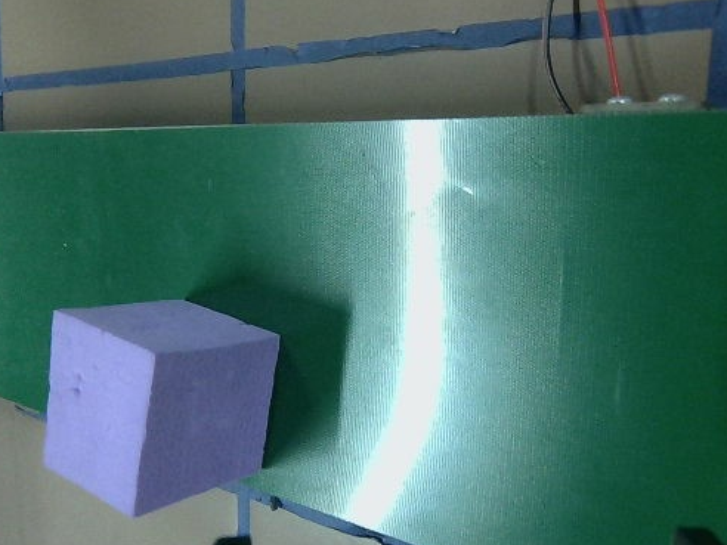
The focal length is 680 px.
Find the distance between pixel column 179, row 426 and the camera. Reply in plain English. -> The estimated depth of pixel column 179, row 426 from the camera is 241 millimetres.
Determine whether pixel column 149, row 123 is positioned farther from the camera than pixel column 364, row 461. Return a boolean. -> true
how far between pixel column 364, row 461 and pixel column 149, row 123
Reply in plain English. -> distance from pixel column 364, row 461 to pixel column 149, row 123 is roughly 260 millimetres
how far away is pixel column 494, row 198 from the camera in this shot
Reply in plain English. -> The distance between the lens and pixel column 494, row 198 is 211 millimetres.
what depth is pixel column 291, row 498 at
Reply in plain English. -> From the lens, pixel column 291, row 498 is about 274 millimetres away.
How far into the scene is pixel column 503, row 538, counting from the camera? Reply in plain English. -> The distance from the camera to pixel column 503, row 538 comes out to 219 millimetres.
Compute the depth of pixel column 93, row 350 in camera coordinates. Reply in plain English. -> Pixel column 93, row 350 is at a depth of 242 millimetres.
